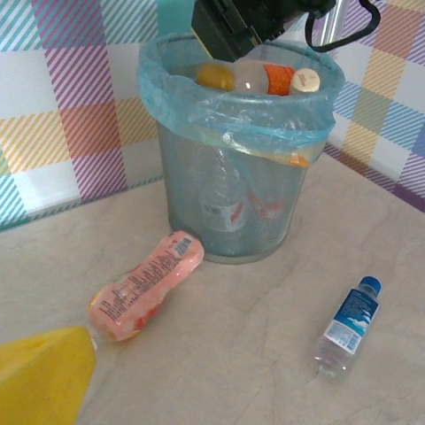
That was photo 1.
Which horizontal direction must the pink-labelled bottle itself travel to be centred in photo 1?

Right.

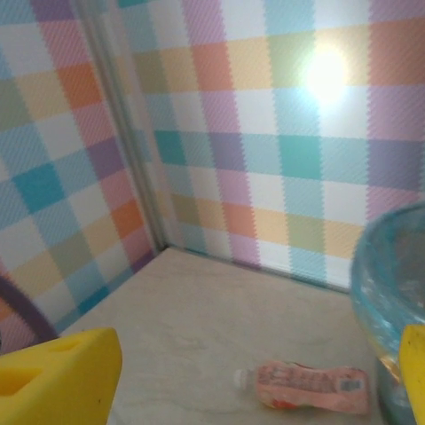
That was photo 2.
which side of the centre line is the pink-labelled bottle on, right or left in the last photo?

Right.

